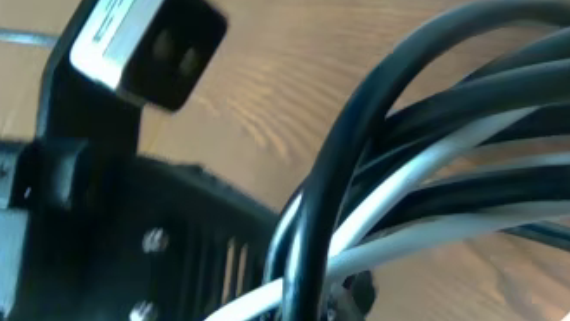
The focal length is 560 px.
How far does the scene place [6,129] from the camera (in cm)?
88.0

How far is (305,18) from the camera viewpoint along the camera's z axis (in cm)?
54.8

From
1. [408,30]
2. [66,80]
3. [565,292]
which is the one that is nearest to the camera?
[66,80]

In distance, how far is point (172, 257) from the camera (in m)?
0.16

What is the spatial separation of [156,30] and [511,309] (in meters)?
0.19

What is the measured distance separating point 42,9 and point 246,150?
1.559ft

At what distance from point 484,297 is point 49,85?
206 mm

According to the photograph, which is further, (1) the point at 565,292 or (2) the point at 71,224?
(1) the point at 565,292

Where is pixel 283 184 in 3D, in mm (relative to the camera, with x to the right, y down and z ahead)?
(-2, 20, 475)

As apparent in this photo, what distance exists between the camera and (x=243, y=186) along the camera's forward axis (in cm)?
54.5

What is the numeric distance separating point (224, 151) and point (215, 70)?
0.577 feet

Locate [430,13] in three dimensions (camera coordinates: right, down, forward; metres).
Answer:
(0.096, -0.098, 0.369)

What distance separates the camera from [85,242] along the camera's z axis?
0.16 meters

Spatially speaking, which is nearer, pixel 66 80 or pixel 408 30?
pixel 66 80

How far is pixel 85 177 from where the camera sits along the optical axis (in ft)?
0.51

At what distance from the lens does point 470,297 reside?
0.27 metres

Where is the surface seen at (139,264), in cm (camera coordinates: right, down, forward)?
(-4.1, 2.9, 15.9)

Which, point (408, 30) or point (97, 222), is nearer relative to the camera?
point (97, 222)

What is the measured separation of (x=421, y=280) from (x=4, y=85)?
772 mm

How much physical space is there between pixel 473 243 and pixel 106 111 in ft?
0.60

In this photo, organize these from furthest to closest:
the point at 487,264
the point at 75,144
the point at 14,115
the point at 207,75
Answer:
the point at 14,115 > the point at 207,75 > the point at 487,264 > the point at 75,144

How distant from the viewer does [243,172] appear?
0.56m

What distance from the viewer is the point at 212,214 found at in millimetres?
163
